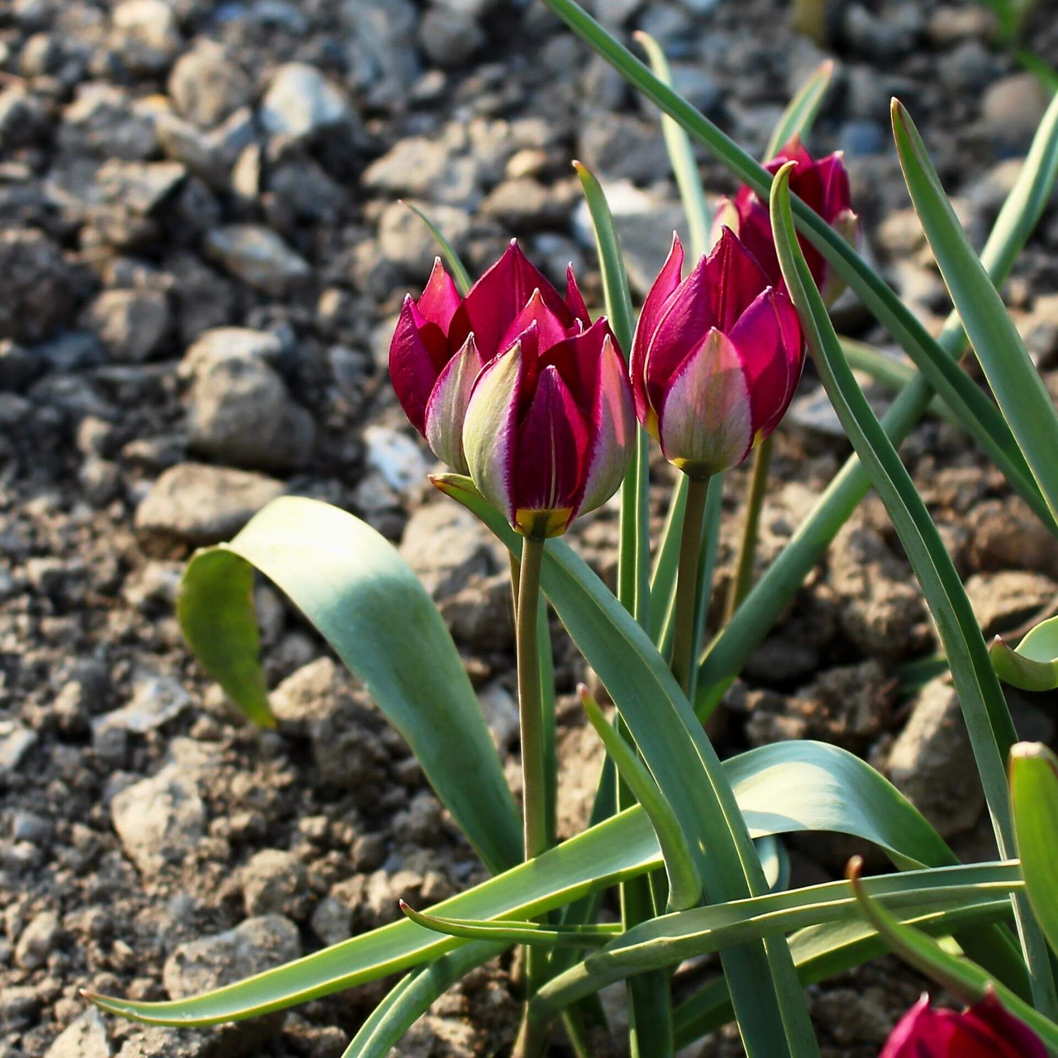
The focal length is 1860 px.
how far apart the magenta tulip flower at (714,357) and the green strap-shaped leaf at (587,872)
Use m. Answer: 0.092
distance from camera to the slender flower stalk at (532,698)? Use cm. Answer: 31.1
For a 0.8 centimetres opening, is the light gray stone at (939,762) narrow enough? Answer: No.
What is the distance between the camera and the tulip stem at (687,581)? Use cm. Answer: 31.1
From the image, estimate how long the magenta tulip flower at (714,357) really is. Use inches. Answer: 1.5
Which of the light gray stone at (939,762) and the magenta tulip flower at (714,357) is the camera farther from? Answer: light gray stone
